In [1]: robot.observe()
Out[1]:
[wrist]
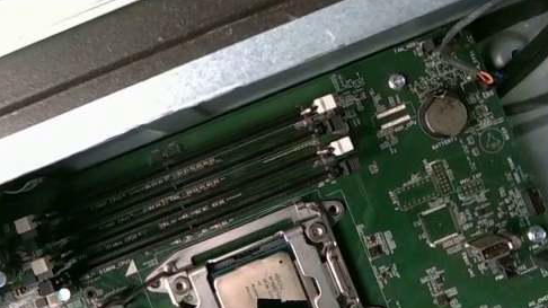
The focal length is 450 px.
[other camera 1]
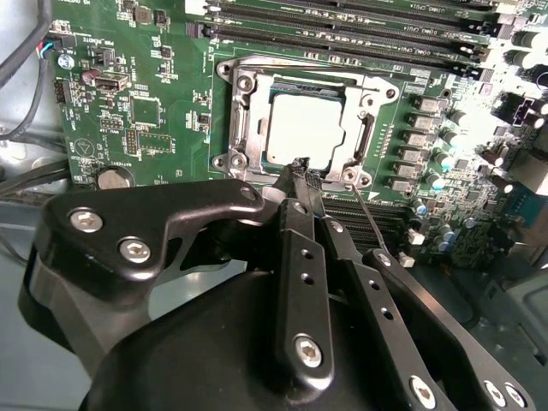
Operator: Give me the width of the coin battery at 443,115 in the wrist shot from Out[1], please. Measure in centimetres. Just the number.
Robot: 2.2
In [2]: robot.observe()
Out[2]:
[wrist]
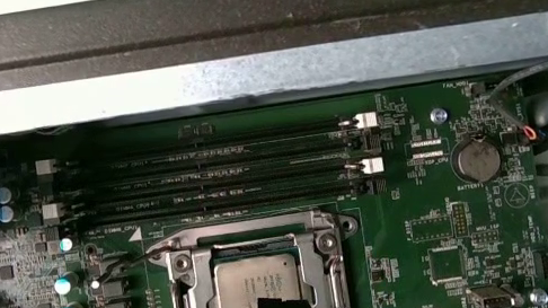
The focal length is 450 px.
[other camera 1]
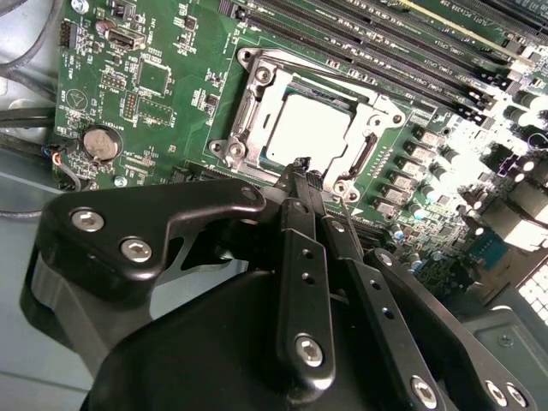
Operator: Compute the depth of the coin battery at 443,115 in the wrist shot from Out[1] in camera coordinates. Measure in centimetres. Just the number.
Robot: 21.2
